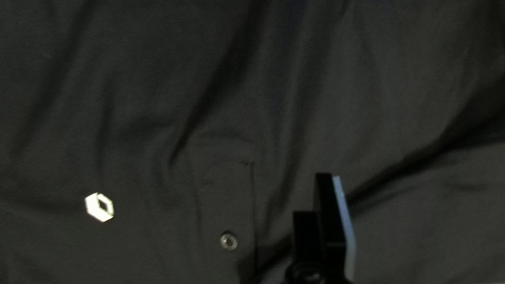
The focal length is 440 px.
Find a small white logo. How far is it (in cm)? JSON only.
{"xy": [100, 207], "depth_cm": 29.7}
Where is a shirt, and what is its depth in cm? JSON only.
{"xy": [406, 69], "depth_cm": 21.3}
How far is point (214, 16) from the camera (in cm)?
22.2
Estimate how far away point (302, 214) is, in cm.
13.3
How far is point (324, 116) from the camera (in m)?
0.23
